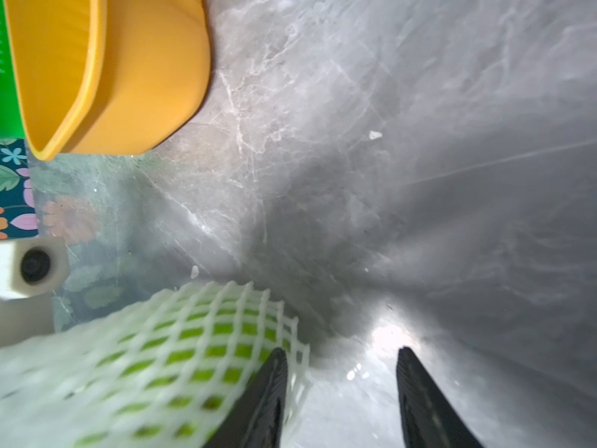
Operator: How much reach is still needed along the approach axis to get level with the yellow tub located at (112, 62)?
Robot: 82 millimeters from the fingertips.
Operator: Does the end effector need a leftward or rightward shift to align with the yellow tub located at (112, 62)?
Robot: Left for the yellow tub located at (112, 62).
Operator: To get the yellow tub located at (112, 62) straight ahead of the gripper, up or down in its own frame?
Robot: Shift up.
